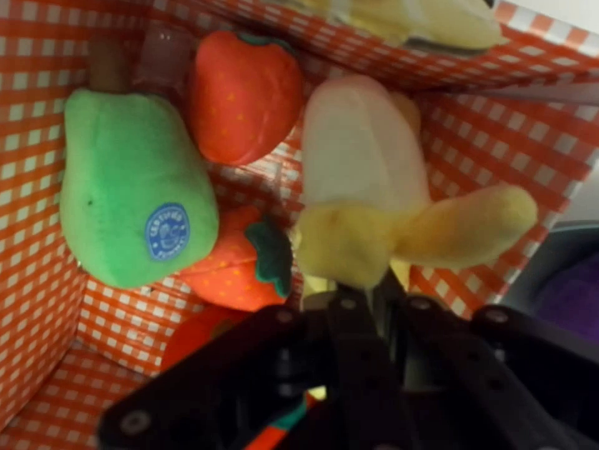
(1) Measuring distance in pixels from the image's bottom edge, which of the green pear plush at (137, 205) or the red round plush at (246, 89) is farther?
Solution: The red round plush
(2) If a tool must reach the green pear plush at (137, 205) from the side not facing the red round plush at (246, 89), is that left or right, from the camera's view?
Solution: Left
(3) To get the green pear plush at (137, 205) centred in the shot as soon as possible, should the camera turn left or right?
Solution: Left
